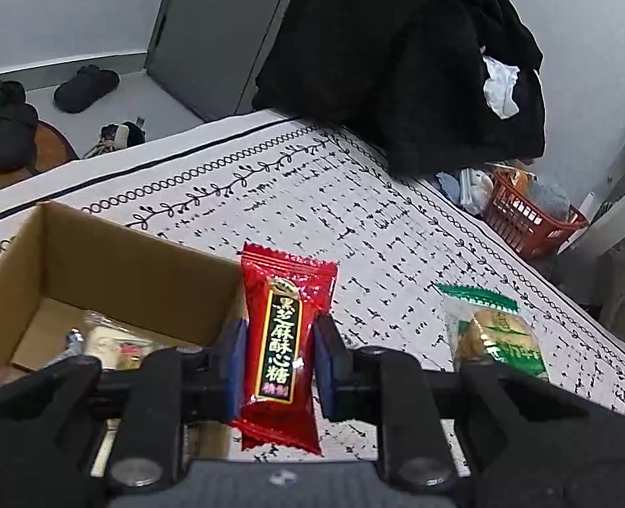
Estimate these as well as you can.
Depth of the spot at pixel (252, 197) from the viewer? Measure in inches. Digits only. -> 20
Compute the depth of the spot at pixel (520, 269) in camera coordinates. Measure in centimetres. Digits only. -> 61
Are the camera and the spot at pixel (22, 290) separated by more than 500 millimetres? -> No
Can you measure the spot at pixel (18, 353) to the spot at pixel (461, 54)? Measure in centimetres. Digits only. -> 63
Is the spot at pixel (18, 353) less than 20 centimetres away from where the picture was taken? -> No
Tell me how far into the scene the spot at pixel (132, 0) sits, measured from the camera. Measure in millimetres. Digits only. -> 1309
